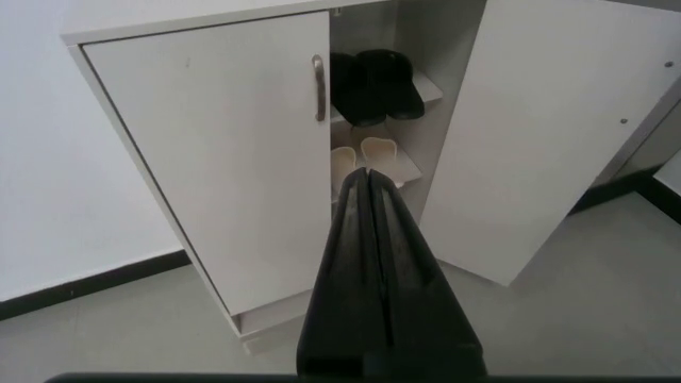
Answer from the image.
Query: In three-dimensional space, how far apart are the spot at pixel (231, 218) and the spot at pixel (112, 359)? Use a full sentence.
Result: Between the spot at pixel (231, 218) and the spot at pixel (112, 359), the distance is 70.8 centimetres.
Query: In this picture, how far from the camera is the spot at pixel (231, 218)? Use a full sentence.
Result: The camera sees the spot at pixel (231, 218) at a depth of 62.5 centimetres.
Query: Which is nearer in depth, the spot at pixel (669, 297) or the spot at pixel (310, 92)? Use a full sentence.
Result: Of the spot at pixel (669, 297) and the spot at pixel (310, 92), nearest the camera position is the spot at pixel (310, 92).
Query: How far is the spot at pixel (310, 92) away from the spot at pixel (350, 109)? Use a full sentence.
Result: The spot at pixel (310, 92) and the spot at pixel (350, 109) sit about 15.7 centimetres from each other.
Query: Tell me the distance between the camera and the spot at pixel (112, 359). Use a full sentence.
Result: The depth at the spot at pixel (112, 359) is 97.8 centimetres.
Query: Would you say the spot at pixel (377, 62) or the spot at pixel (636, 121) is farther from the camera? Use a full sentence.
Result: Of the spot at pixel (377, 62) and the spot at pixel (636, 121), the one sitting further away is the spot at pixel (377, 62).
